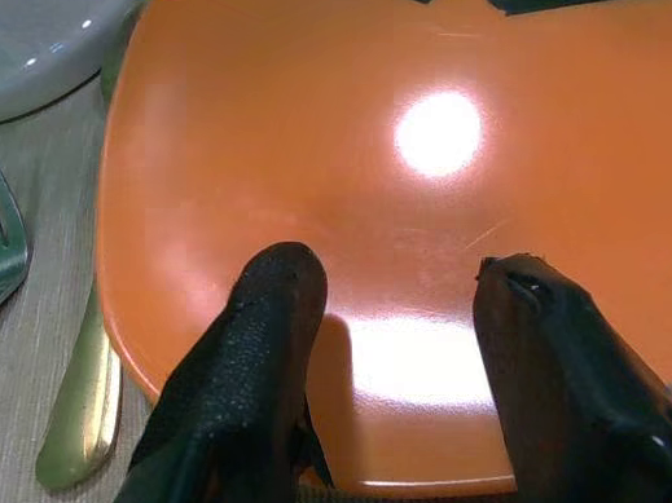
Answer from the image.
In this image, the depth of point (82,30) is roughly 229 millimetres.
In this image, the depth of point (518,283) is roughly 80 millimetres.
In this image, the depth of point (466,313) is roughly 110 millimetres.
